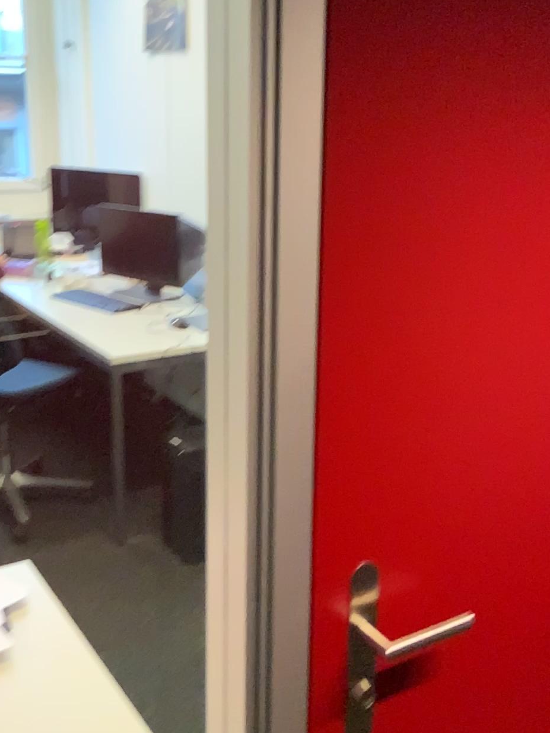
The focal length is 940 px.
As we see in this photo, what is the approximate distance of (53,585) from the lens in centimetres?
327

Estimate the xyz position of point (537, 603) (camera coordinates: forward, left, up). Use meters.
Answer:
(1.29, -0.35, -0.32)

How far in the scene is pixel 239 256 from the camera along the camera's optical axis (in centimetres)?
91

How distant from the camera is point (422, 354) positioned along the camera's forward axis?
1045mm

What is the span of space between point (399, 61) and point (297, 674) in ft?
2.19

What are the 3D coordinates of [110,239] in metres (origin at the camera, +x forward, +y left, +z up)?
(4.34, 0.76, 0.59)

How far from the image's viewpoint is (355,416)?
40.1 inches

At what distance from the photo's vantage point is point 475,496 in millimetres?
1156

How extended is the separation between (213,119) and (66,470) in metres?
3.30

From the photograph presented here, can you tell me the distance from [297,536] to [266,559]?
0.13ft

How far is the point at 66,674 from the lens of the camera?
1.60m

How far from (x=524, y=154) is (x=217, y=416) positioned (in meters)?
0.46

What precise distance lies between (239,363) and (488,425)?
1.19ft

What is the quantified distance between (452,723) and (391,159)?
74 cm

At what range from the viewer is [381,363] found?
39.9 inches

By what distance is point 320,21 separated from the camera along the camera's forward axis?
0.87m

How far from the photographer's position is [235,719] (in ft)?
3.47

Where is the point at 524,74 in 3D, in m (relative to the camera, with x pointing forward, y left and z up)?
(1.02, -0.28, 0.32)
